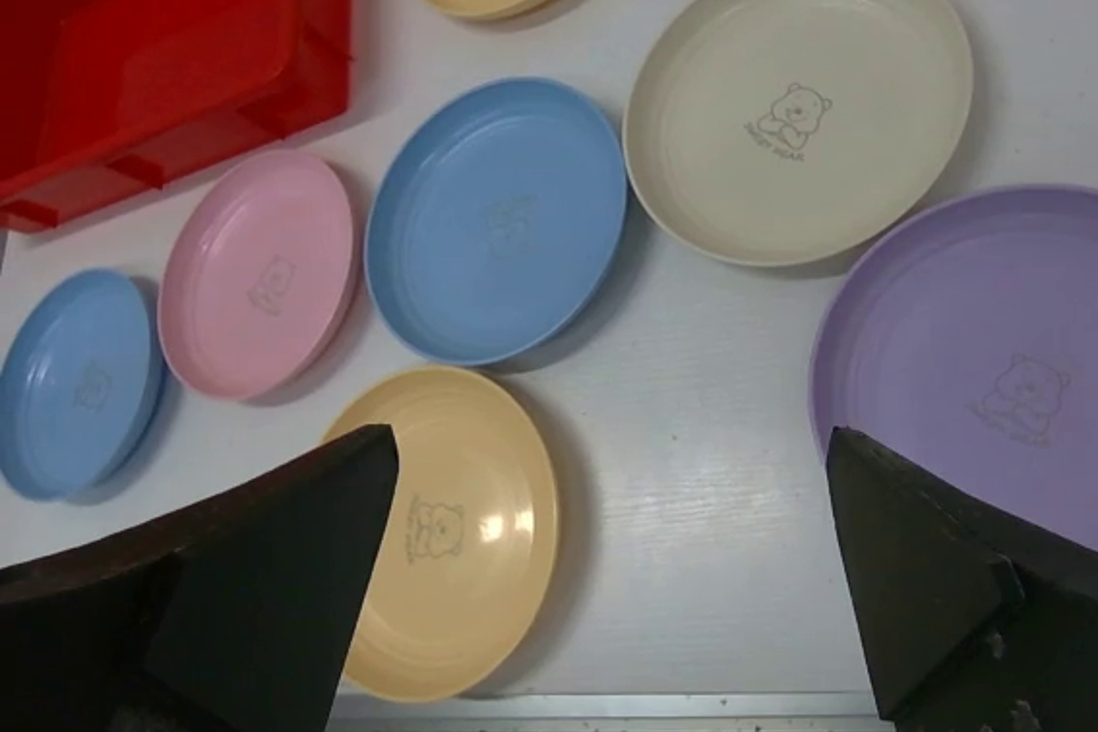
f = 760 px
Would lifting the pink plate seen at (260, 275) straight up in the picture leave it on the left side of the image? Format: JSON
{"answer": "yes"}
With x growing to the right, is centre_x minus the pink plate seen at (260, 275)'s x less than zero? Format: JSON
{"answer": "no"}
